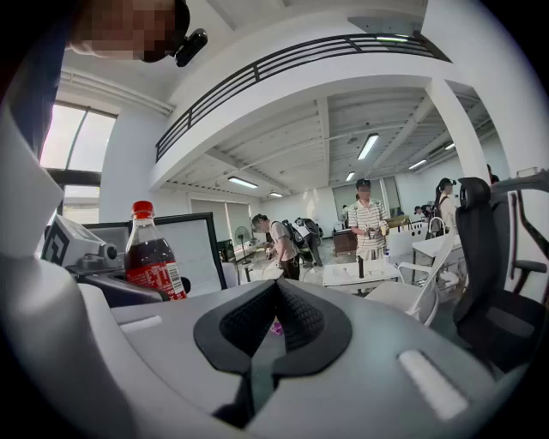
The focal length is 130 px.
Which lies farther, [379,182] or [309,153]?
[379,182]

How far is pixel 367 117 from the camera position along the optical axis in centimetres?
150.8

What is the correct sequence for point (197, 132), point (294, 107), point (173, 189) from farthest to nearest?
point (173, 189), point (197, 132), point (294, 107)

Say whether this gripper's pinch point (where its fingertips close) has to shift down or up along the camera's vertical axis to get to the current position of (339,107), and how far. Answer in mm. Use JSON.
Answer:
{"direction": "up", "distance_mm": 1582}

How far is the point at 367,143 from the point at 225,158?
260.1 cm

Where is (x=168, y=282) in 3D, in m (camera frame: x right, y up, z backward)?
(-0.110, -0.066, -0.101)

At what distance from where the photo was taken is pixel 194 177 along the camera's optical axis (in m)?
2.83

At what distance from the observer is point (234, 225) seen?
421.0cm

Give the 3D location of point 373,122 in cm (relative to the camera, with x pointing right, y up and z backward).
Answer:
(164.4, 162.6, -161.2)

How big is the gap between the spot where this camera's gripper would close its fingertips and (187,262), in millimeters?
638

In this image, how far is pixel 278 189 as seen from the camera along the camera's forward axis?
423.4 cm

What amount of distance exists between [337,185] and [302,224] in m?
2.46

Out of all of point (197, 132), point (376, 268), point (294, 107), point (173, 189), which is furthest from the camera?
point (173, 189)

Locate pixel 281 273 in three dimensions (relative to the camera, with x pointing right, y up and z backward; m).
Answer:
(0.057, -0.681, -1.515)

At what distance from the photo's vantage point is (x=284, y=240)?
173.2cm

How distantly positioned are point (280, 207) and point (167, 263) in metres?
4.49

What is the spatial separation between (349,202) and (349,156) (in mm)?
1770

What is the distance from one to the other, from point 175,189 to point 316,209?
169.63 inches

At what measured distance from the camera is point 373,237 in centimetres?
135.8

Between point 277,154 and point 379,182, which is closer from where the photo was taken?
point 277,154

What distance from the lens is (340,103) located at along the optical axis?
1.30 meters

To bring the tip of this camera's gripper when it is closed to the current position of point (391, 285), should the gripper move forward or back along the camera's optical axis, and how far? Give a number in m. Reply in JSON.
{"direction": "forward", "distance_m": 0.597}

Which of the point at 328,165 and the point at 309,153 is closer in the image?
the point at 309,153

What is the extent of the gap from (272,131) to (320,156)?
1511mm

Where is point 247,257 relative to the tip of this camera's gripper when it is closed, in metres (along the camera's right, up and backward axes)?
(-1.048, -1.385, -4.353)

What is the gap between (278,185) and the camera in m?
4.15

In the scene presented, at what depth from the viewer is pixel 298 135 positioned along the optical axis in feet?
6.78
